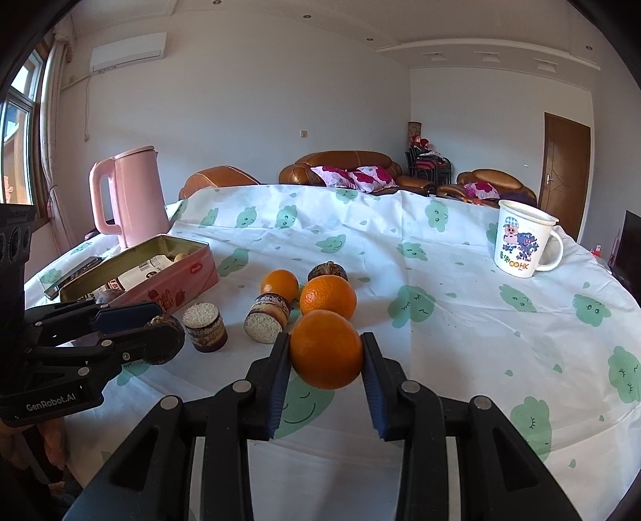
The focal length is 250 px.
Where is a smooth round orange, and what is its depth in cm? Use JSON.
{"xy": [325, 348], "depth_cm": 9.8}
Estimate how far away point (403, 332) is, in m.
0.196
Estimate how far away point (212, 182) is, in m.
1.306
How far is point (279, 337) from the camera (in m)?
0.113
